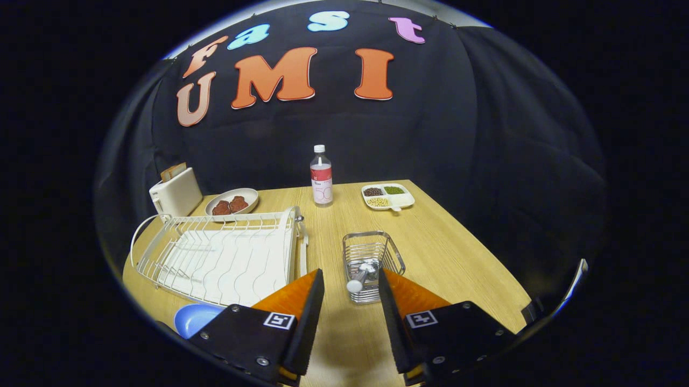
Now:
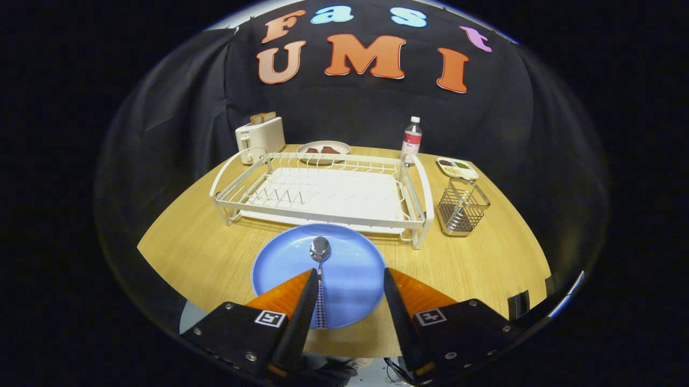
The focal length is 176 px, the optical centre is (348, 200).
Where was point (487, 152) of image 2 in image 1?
[431, 164]
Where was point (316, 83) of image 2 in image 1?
[227, 119]
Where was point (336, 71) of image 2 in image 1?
[242, 103]
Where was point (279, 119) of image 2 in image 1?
[188, 171]
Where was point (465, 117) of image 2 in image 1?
[395, 129]
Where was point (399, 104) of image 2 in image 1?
[314, 129]
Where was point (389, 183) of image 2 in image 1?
[288, 239]
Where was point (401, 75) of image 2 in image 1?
[311, 93]
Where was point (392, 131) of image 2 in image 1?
[309, 163]
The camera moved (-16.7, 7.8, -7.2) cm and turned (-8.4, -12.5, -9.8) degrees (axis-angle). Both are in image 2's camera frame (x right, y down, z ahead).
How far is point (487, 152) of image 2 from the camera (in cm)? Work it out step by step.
Same point in image 1: (431, 164)
Lens distortion: too large to triangulate
Depth ≈ 66.8 cm
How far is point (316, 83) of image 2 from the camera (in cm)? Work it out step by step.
Same point in image 1: (227, 119)
Lens distortion: too large to triangulate
Depth ≈ 61.4 cm
